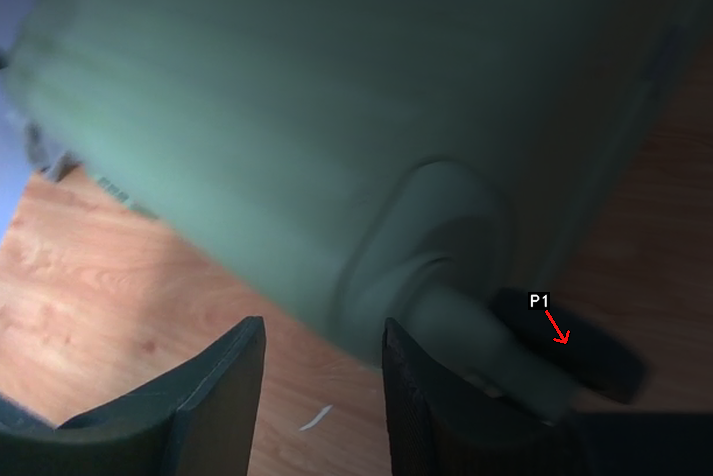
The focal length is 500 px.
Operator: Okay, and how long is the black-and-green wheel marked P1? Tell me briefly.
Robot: Measured along its longest side, the black-and-green wheel marked P1 is about 50 mm.
